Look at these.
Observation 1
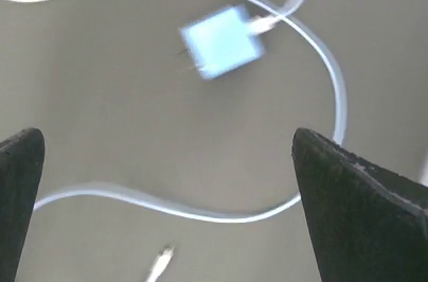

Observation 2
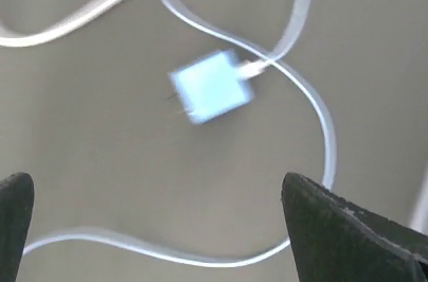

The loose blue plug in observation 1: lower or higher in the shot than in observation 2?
higher

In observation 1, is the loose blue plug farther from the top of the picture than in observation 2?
no

